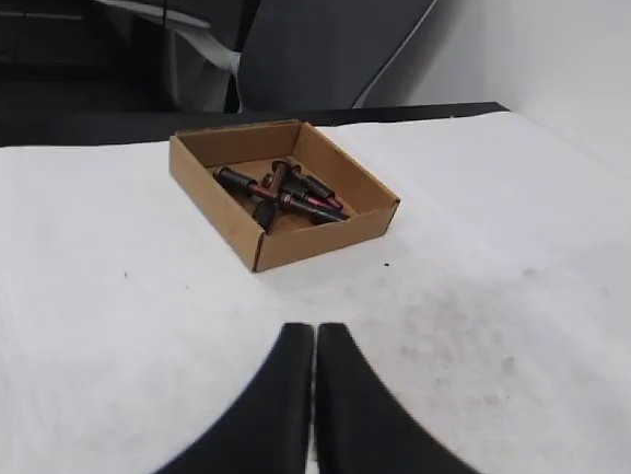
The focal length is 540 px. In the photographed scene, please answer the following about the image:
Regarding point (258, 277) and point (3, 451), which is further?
point (258, 277)

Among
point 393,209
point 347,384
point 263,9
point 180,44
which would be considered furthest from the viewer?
point 180,44

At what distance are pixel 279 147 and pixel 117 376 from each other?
1.020ft

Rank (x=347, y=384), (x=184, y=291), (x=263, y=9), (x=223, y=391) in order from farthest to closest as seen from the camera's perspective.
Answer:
(x=263, y=9) > (x=184, y=291) > (x=223, y=391) > (x=347, y=384)

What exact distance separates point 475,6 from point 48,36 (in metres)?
1.889

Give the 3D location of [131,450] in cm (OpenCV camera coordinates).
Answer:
(-9.6, 11.1, 28.7)

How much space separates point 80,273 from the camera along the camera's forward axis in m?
0.374

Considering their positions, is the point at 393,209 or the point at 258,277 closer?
the point at 258,277

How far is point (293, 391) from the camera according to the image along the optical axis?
87 millimetres

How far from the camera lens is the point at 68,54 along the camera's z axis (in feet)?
6.814

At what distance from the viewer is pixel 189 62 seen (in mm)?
1778

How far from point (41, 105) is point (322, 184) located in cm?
166.6

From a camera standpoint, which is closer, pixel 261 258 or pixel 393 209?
pixel 261 258

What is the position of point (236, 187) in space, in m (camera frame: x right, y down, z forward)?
(-0.071, -0.044, 0.481)

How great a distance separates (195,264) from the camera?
0.409 m

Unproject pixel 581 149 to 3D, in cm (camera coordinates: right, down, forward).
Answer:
(39.1, -12.9, 80.2)

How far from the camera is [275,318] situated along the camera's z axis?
0.386 m

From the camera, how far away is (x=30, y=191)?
42.9 cm

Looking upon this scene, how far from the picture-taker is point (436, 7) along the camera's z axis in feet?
3.191

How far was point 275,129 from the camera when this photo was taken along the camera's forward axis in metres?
0.548

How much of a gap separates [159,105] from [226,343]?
5.988 ft

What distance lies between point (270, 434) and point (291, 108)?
1.101 meters

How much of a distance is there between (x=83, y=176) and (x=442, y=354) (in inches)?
12.85
